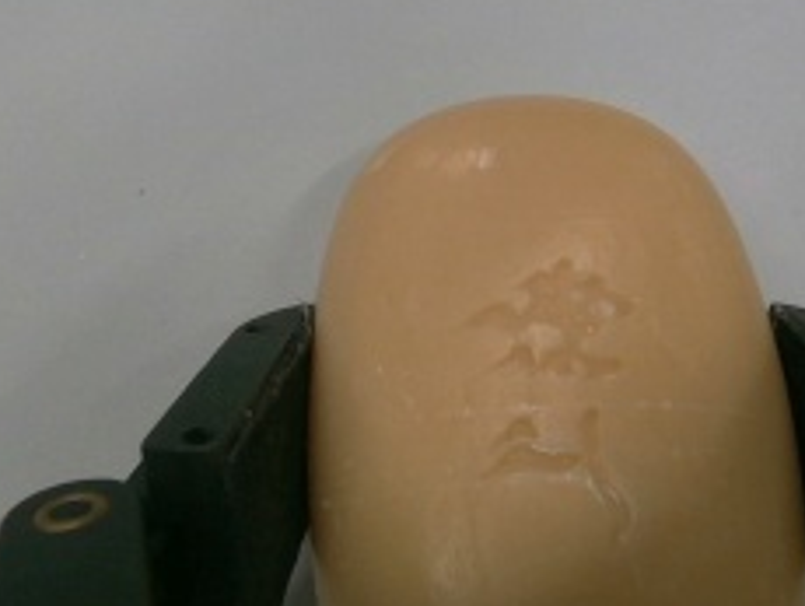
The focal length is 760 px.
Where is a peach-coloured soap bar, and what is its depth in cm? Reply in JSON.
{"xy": [561, 537], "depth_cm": 7.0}
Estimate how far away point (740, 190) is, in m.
0.123
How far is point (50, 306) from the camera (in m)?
0.115
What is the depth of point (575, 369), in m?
0.077
